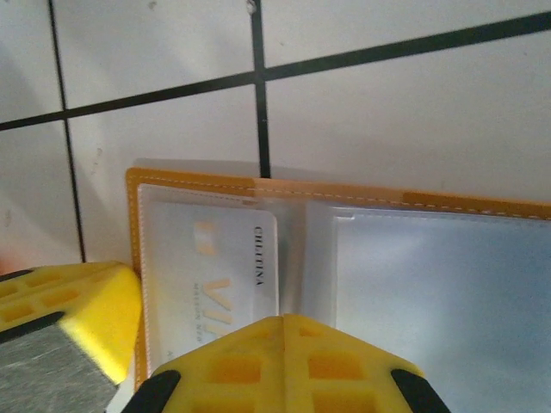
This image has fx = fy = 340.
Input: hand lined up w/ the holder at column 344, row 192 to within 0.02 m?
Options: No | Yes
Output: No
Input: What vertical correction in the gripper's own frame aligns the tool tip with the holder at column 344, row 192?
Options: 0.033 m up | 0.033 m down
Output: 0.033 m up
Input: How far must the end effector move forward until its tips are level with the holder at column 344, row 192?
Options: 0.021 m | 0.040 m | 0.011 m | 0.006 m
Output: 0.021 m
